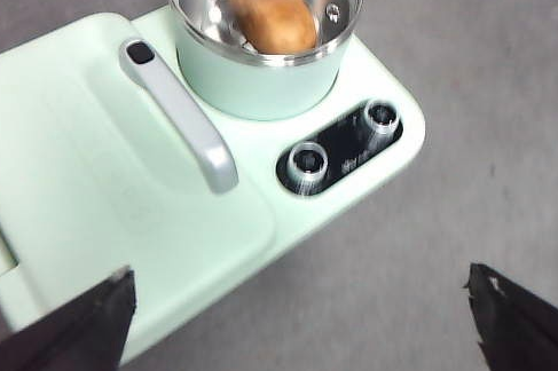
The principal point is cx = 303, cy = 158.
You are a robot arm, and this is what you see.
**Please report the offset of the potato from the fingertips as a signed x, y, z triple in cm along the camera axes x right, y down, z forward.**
(-2.3, -14.2, 29.0)

